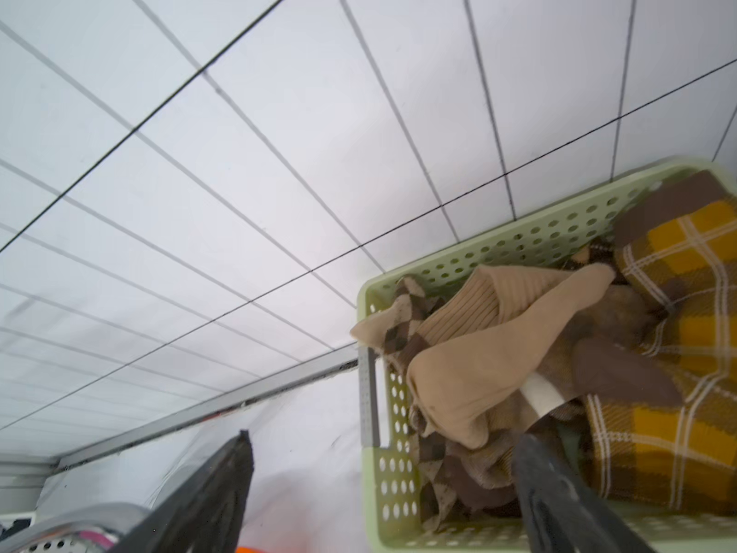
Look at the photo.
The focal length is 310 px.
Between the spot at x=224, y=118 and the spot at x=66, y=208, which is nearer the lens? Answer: spot at x=224, y=118
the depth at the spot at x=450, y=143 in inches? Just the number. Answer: 8.3
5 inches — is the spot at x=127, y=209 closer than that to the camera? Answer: No.
